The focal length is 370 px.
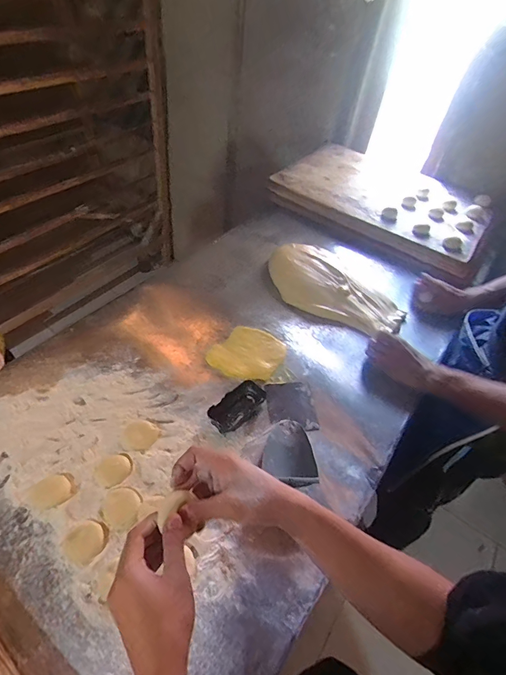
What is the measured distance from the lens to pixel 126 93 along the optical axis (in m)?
1.71

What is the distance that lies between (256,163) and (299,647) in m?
1.69

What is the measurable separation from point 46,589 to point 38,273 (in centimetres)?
171.3

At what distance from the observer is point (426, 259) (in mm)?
1044

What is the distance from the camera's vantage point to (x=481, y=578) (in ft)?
1.27

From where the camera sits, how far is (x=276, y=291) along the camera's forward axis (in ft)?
2.95

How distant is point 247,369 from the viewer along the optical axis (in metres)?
0.73

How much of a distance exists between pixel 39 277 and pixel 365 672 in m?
1.99

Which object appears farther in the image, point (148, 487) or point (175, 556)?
point (148, 487)

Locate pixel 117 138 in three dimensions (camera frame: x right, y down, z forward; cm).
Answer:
(-67.7, -99.4, 184.5)

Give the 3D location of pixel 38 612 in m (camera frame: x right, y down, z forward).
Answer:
(-0.261, 0.335, 0.456)

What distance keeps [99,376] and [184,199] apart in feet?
5.00

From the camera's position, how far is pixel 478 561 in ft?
5.13

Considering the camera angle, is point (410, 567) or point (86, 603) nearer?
point (410, 567)

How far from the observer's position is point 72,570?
0.49 meters

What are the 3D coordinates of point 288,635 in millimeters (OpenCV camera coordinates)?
(43, 365, 462)

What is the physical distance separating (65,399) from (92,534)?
24.1 centimetres

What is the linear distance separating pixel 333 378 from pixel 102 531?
46.9cm

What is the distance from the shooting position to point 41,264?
72.92 inches

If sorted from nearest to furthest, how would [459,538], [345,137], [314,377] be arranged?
[314,377] → [345,137] → [459,538]

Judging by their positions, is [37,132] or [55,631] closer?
[55,631]

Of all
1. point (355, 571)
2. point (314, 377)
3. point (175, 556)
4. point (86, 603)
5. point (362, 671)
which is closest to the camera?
point (175, 556)

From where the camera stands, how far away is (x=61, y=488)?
549 mm
